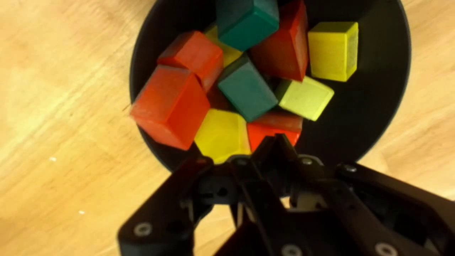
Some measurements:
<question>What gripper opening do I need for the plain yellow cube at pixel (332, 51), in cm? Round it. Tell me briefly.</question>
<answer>My estimate is 3cm.</answer>
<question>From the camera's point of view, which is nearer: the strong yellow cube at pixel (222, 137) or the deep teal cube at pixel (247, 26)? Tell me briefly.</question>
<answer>The deep teal cube is the nearer one.</answer>
